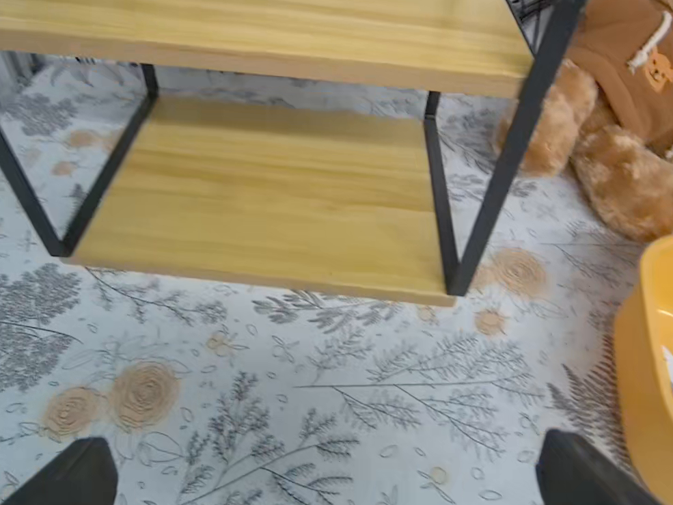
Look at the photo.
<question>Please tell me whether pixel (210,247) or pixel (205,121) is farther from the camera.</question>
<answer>pixel (205,121)</answer>
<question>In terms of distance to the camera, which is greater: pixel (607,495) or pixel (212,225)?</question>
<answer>pixel (212,225)</answer>
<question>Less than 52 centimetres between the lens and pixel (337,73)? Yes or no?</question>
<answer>yes</answer>
